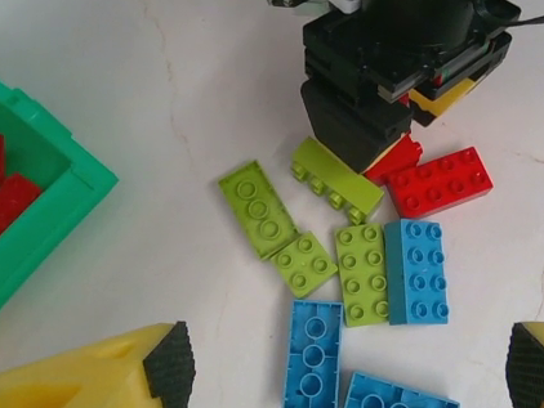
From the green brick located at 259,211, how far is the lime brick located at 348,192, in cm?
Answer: 6.4 centimeters
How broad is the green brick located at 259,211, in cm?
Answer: 3.1 centimeters
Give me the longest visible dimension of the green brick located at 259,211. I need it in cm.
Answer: 6.3 centimeters
